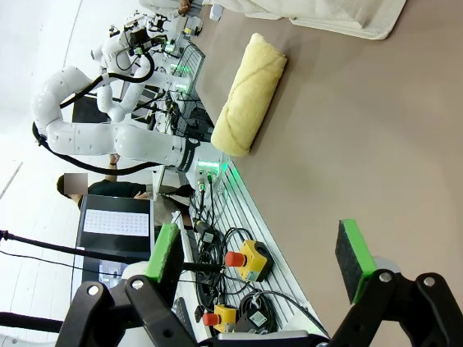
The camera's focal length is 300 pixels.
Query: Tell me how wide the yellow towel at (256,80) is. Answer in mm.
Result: 76mm
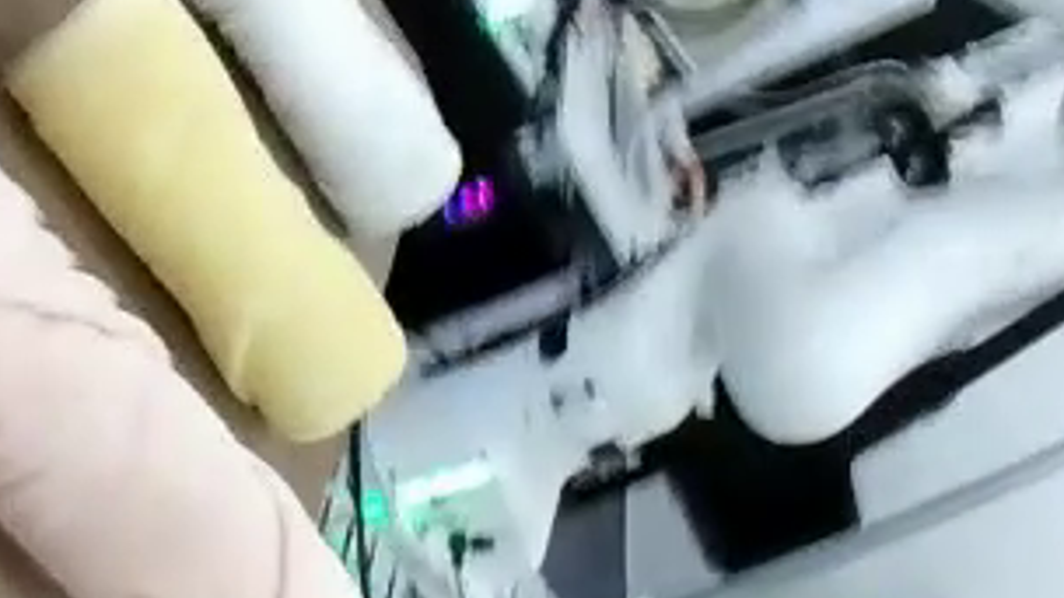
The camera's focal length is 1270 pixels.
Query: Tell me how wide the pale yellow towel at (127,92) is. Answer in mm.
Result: 68mm
